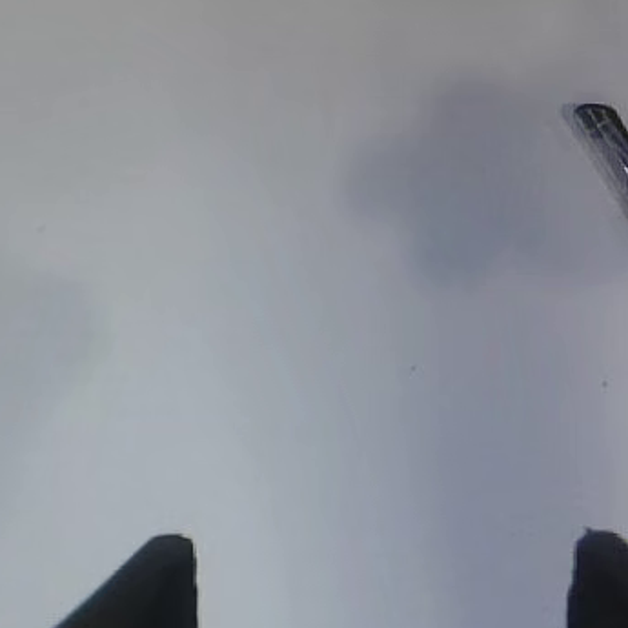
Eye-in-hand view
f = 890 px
What is the lateral distance, with direction, from the gripper tips to the pen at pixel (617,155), in metres? Answer in JSON. Count right as positive.
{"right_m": 0.084}
Tell me whether the jaws would still fall short of the pen once pushed 0.09m along their axis. Answer in JSON.
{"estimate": true}
Say whether I should move up or down, in my camera's view, to point at the pen. Answer in JSON.
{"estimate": "up"}
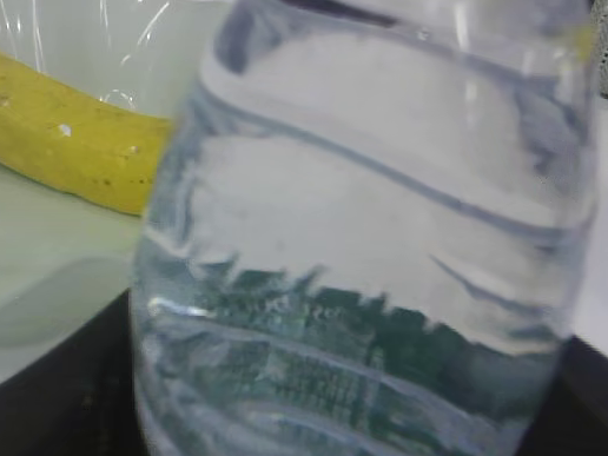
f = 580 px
What is the lateral distance, with direction, from the gripper tips to the plate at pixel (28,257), in metres? Answer in JSON. Use signs: + is right.
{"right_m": -0.104}
Tell me whether the jaws would still fall short of the plate once pushed 0.056m along their axis. Answer in JSON.
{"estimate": true}
